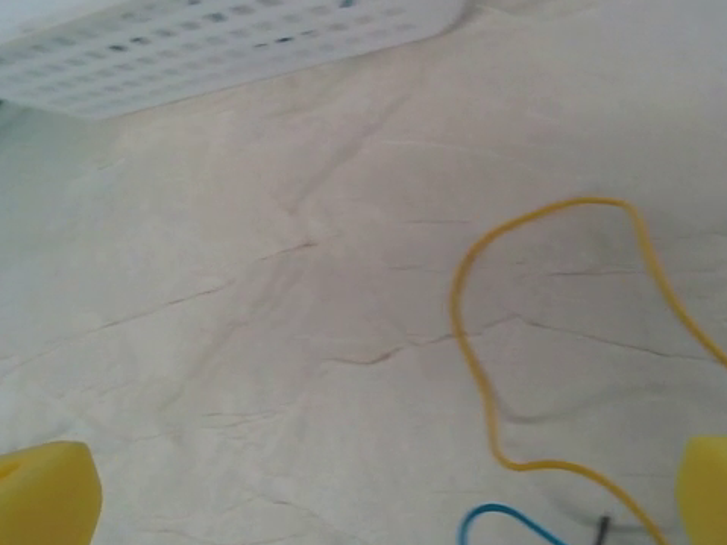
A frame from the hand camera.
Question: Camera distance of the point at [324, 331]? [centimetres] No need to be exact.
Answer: Roughly 22cm.

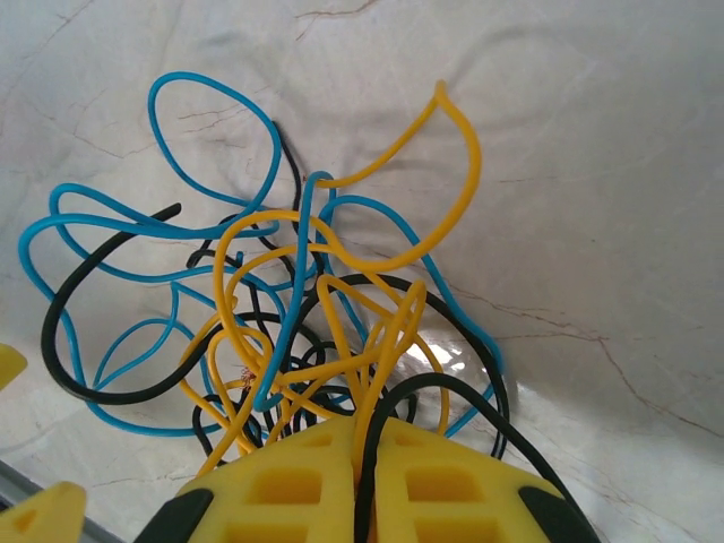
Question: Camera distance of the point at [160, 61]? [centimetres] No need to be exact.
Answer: Roughly 14cm.

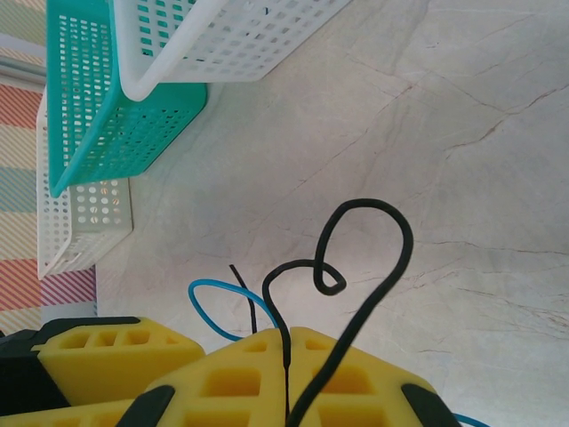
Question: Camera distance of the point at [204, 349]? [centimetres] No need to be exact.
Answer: Roughly 35cm.

